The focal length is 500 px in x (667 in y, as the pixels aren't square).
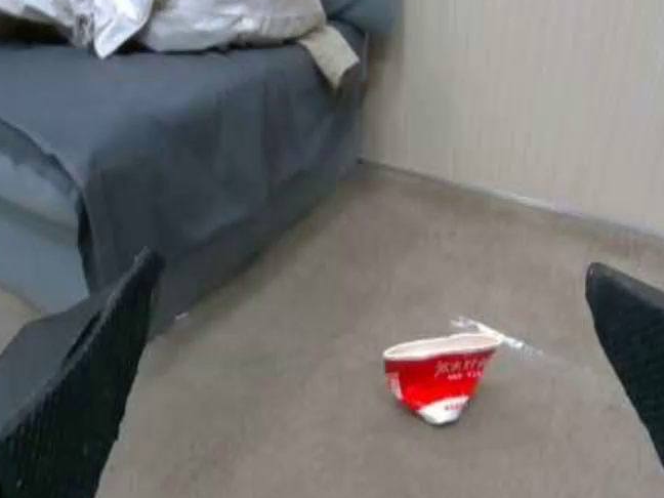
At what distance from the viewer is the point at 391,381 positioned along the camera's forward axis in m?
0.649

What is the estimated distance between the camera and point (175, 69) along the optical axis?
2.717 feet

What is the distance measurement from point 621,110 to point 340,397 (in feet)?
2.373

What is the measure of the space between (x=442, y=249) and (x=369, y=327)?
261mm

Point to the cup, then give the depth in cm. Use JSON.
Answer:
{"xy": [438, 375], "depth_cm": 64.6}

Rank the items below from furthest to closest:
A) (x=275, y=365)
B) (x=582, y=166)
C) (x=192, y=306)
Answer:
1. (x=582, y=166)
2. (x=192, y=306)
3. (x=275, y=365)

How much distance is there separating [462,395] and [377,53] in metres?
0.747

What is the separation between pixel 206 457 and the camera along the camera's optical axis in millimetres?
626

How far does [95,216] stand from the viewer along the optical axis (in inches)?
24.07

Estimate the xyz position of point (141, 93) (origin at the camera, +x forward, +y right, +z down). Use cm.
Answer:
(72.8, -27.0, -16.4)

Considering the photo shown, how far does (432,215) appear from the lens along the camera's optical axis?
43.62 inches

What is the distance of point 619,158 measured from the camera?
3.329 feet

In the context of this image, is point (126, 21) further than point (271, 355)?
Yes

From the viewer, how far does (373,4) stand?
3.531 ft

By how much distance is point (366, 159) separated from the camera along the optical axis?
1317mm

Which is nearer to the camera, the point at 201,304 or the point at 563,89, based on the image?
the point at 201,304

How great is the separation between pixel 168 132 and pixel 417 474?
0.473 meters

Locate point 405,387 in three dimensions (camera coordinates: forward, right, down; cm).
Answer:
(64.7, 9.5, 13.7)
